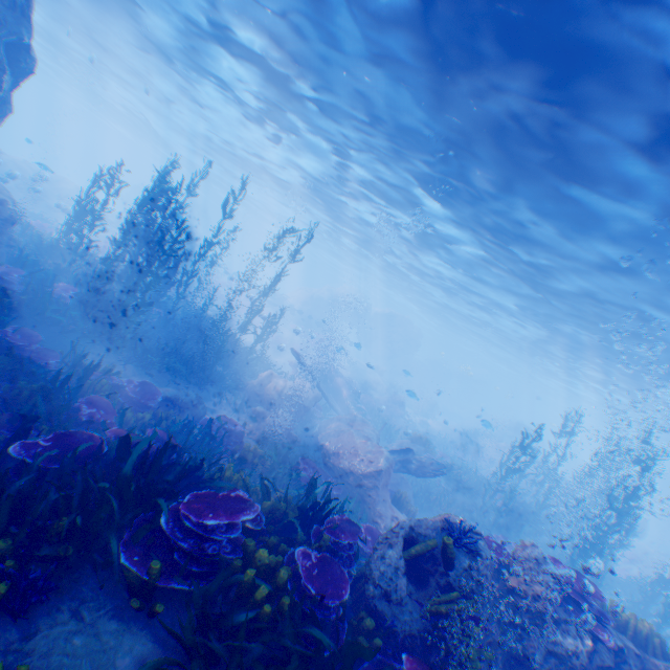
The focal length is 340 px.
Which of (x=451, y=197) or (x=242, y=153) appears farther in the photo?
(x=242, y=153)

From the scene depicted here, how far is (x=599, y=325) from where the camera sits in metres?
19.2

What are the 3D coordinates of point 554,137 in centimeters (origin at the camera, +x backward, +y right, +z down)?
(-923, 604, -544)

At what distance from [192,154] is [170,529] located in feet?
151

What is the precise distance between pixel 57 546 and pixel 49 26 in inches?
1517

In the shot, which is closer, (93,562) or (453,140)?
(93,562)

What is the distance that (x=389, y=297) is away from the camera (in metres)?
59.9

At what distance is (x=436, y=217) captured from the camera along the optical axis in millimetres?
18188

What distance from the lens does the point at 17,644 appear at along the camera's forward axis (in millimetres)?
3139

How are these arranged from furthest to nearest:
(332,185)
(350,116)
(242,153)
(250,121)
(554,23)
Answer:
(242,153)
(332,185)
(250,121)
(350,116)
(554,23)

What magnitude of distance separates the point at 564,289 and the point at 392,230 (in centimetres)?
1177

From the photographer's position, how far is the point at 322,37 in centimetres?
1062

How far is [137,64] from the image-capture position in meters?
22.3

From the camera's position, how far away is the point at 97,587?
3.89 m

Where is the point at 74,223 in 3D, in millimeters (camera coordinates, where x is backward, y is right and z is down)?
(-14320, -11121, -4766)

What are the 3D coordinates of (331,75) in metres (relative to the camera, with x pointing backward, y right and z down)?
(-12.15, -0.13, -9.40)

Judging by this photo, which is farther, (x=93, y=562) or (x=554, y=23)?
(x=554, y=23)

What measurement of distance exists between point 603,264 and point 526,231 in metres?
3.17

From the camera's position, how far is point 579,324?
68.2 ft

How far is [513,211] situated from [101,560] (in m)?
15.9

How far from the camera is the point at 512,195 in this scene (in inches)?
498

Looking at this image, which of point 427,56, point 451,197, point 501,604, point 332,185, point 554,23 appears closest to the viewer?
point 501,604

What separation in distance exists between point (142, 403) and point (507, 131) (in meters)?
13.6
